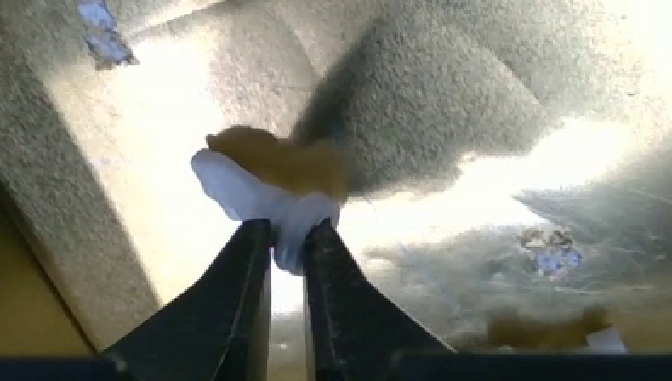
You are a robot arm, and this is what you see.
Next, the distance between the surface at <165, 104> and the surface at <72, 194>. ~3.6 cm
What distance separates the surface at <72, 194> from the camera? ~17.1 cm
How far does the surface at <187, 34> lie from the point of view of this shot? ~14.6 cm
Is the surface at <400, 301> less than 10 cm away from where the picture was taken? no
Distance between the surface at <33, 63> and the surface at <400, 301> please ~9.8 cm
